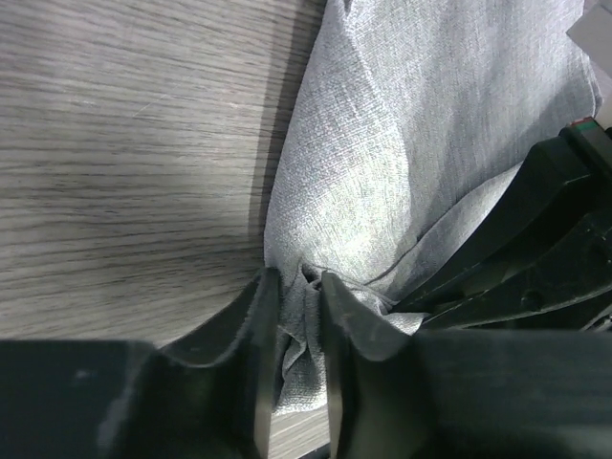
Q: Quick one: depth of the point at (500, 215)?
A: Estimated at 15.7 cm.
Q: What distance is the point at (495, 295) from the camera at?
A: 15.9 cm from the camera.
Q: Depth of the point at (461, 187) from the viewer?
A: Depth: 21.5 cm.
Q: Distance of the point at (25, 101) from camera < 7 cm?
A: No
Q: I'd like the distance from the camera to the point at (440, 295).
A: About 18.4 cm from the camera.
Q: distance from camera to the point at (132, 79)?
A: 10.3 cm.
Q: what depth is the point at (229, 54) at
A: About 11.6 cm.
